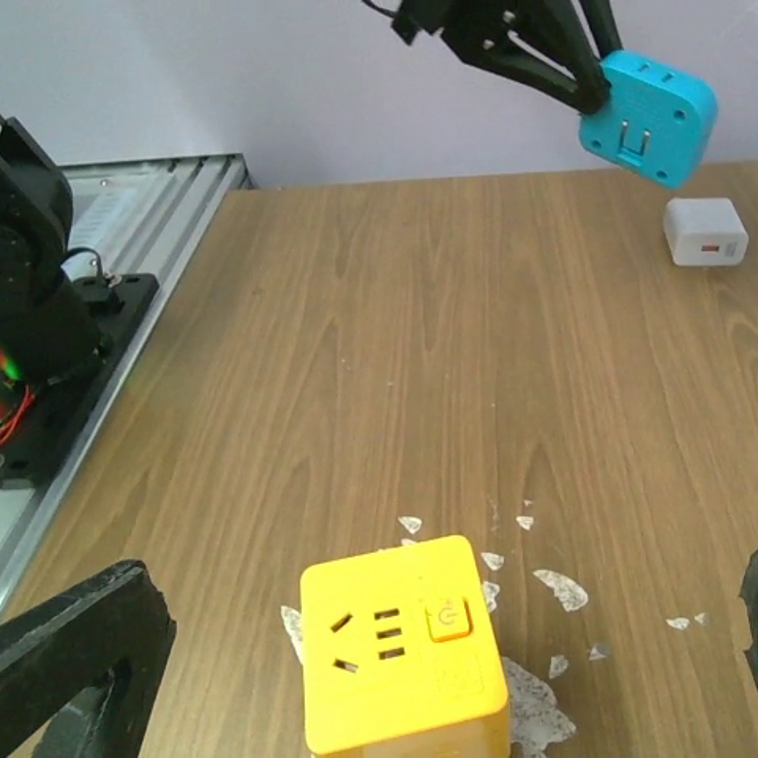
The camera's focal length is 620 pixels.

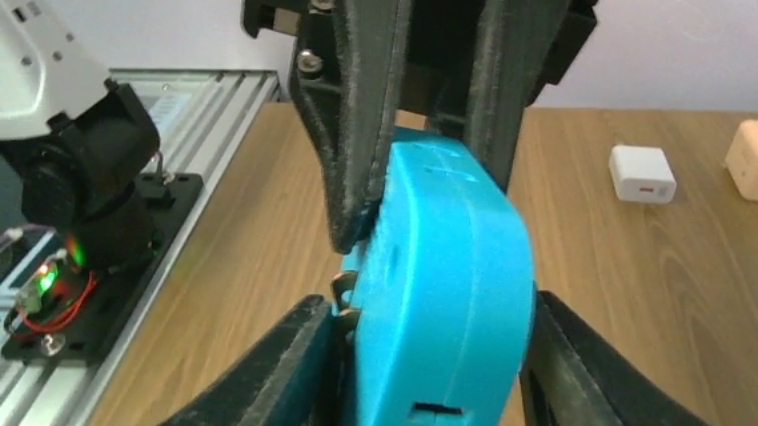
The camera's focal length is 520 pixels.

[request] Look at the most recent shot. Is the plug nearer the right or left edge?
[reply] right
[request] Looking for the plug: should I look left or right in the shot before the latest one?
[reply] right
